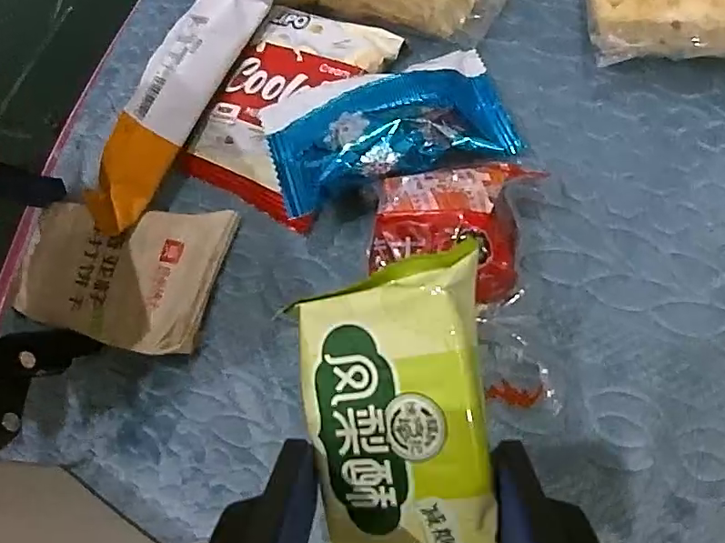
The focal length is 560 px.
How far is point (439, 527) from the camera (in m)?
0.11
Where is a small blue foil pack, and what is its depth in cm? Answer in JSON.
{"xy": [427, 116], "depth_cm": 16.8}
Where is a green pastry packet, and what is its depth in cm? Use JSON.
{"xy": [387, 350], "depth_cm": 11.1}
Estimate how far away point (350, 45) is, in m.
0.19
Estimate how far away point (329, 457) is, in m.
0.11
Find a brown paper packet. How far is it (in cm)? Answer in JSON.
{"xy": [139, 288], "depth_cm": 19.8}
